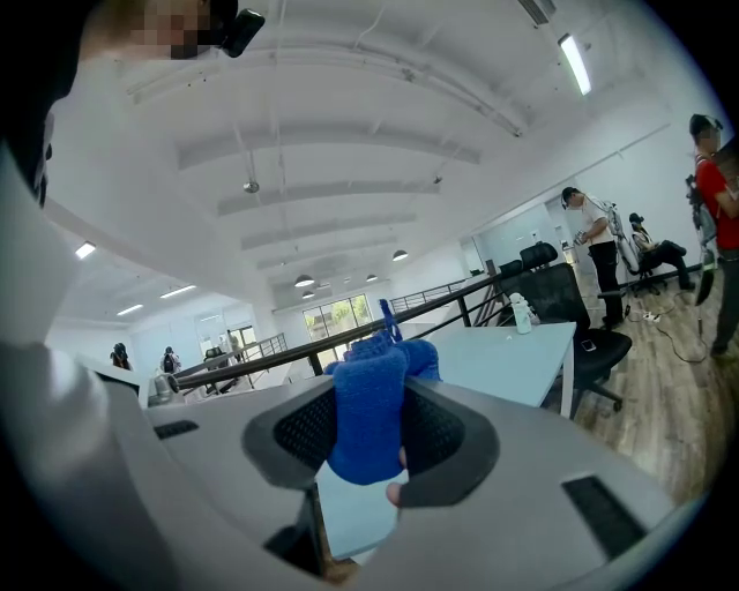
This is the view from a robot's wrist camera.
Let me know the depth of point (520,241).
Approx. 3898 millimeters.
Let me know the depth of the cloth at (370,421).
Approx. 90 millimeters.
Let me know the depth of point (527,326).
Approx. 700 millimeters.
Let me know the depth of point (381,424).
Approx. 90 millimeters.
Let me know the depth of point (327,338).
Approx. 1103 millimeters.
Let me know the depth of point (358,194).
Approx. 3561 millimeters.
